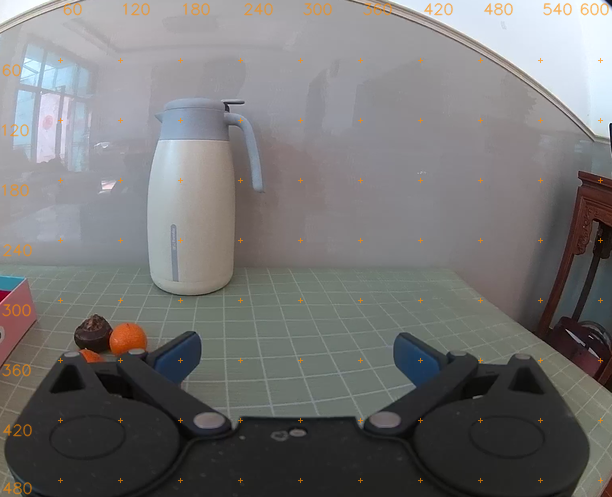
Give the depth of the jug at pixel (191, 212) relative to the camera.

350 mm.

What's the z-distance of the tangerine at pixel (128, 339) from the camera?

The camera is 229 mm from the tangerine at pixel (128, 339).

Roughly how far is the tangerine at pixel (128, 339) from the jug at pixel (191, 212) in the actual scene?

Approximately 177 mm.

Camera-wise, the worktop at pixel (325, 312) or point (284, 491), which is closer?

Point (284, 491) is closer to the camera.

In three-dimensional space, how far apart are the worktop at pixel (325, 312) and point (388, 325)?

84 mm

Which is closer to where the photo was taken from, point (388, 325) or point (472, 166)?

The closer one is point (388, 325).

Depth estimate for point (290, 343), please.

About 313 mm from the camera.

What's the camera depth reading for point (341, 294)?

I'd estimate 437 mm.

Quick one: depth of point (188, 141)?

I'd estimate 331 mm.

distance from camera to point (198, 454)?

The camera is 43 mm from point (198, 454).

